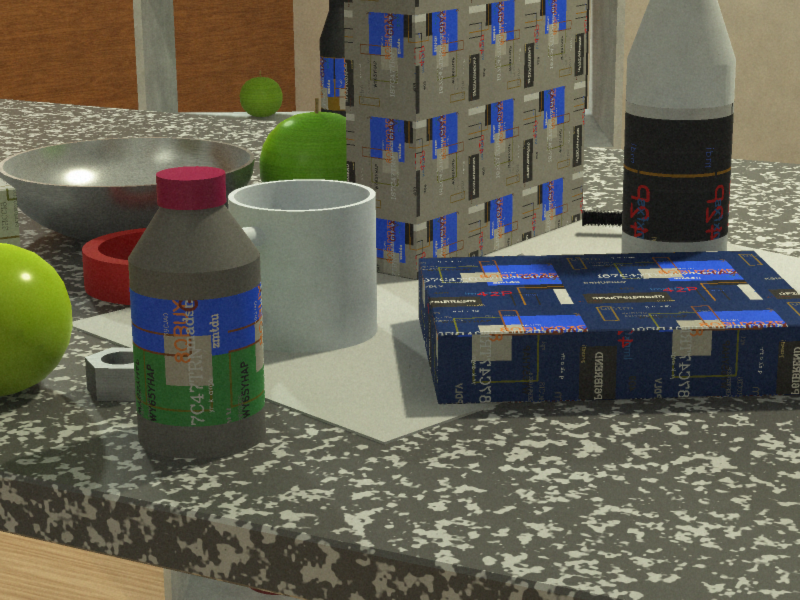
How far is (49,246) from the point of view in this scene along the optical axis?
42.69 inches

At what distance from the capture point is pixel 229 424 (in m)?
0.719

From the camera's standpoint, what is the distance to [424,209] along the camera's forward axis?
3.231 feet

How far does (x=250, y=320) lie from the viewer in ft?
2.349

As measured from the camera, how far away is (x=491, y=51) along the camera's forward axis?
1.015 m

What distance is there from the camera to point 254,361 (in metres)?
0.723

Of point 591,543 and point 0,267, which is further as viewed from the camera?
point 0,267

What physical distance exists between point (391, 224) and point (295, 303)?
158mm

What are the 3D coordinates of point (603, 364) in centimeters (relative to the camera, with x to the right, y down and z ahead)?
(9.6, 3.1, 77.7)

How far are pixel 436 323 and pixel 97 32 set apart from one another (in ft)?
13.232

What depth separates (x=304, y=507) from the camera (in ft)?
2.186

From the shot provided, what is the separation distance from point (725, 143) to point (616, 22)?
1.351 meters

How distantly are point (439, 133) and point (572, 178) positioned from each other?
164 millimetres

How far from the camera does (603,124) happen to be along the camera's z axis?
93.57 inches

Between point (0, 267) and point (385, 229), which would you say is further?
point (385, 229)

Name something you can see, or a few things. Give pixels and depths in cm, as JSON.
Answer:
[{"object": "bowl", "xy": [111, 168], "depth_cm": 118.5}, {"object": "bottle", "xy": [197, 323], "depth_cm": 70.1}]

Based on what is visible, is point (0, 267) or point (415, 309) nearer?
point (0, 267)

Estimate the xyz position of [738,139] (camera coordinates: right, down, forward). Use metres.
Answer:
(0.840, -0.398, 4.069)
